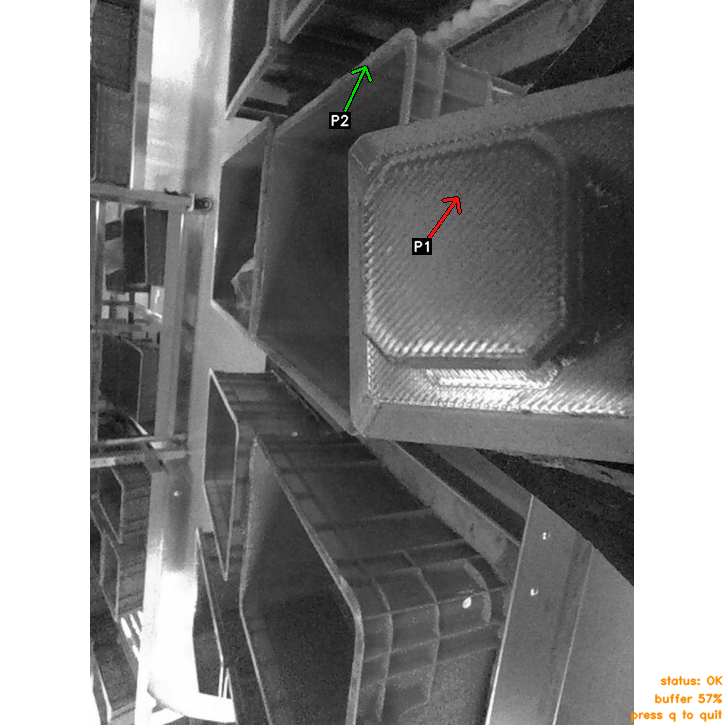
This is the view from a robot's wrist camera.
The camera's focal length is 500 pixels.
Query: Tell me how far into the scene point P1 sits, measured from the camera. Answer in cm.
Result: 6.3
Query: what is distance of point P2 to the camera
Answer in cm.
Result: 43.1
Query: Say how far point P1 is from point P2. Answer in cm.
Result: 44.1
